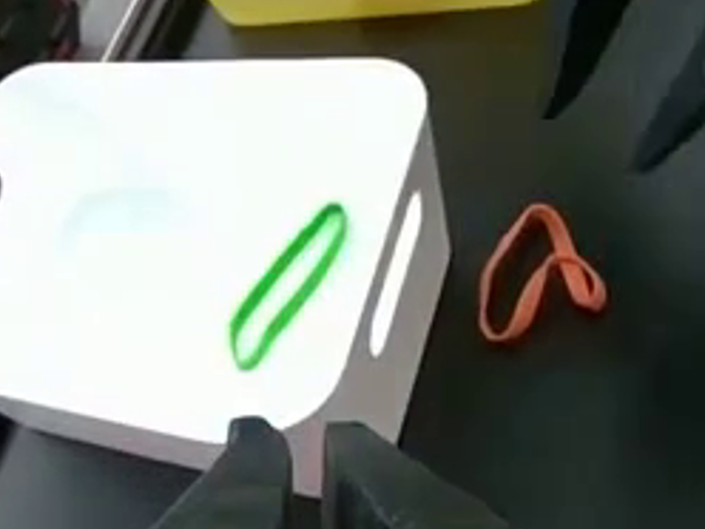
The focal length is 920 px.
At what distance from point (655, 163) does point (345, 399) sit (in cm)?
11.2

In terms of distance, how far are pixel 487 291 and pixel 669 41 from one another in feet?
0.436

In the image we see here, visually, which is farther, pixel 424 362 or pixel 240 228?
pixel 240 228

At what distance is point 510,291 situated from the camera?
0.352 metres

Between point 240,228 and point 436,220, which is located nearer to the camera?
point 436,220

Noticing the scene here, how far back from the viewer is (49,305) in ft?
1.267

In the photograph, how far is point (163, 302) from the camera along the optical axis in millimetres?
385

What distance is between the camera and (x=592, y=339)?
13.10 inches

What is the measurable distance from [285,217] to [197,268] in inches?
1.71

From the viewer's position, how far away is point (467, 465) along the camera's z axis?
321mm

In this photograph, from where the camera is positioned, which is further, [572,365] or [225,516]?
[572,365]

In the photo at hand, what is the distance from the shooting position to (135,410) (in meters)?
0.299

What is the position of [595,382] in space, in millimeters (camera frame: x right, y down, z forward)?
(80, 40, 324)

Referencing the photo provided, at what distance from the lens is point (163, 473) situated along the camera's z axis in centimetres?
35.1

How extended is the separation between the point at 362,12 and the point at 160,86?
133 mm

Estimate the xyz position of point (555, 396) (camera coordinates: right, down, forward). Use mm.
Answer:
(68, 45, 325)

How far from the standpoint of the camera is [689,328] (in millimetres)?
325
